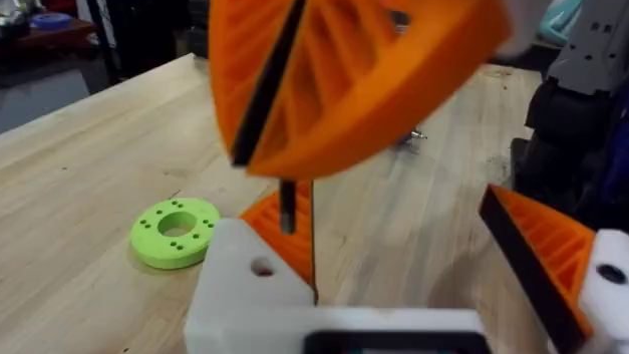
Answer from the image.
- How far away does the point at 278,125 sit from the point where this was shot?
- approx. 0.100 m
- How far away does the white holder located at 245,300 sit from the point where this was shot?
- approx. 0.110 m
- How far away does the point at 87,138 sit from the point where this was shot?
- approx. 0.533 m
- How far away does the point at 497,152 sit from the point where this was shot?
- approx. 0.554 m
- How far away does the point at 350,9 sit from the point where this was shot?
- approx. 0.091 m
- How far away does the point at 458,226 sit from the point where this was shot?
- approx. 0.419 m
